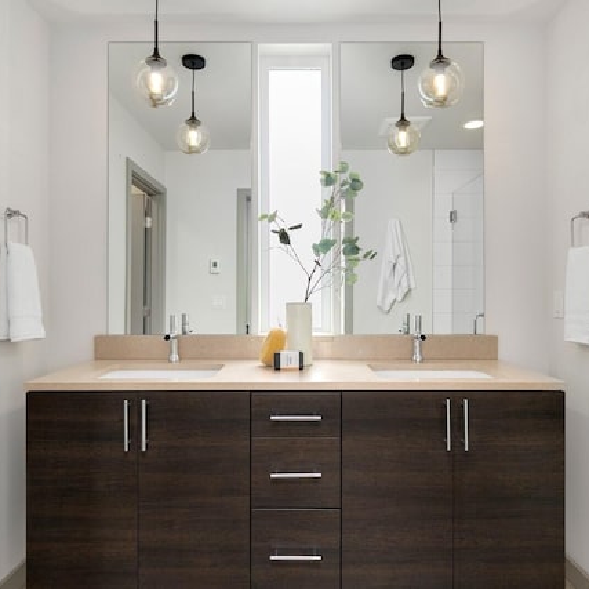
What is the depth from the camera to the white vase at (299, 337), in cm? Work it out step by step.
Edges: (303, 301), (304, 365)
True size parallel to the image plane: about 27.3 cm
Apparent size = sqrt((304 - 303)^2 + (365 - 301)^2) = 64 px
Focal length: about 510 px
Depth = focal length * true size / apparent size = 510 * 27.3 / 64 = 217.5 cm
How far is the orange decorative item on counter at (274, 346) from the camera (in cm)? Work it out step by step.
Edges: (282, 328), (263, 365)
True size parallel to the image plane: about 17.4 cm
Apparent size = sqrt((282 - 263)^2 + (365 - 328)^2) = 42 px
Depth = focal length * true size / apparent size = 510 * 17.4 / 42 = 211.3 cm
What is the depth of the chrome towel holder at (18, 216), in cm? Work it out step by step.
Edges: (8, 207), (7, 241)
True size parallel to the image plane: about 13.9 cm
Apparent size = sqrt((8 - 7)^2 + (241 - 207)^2) = 34 px
Depth = focal length * true size / apparent size = 510 * 13.9 / 34 = 208.5 cm
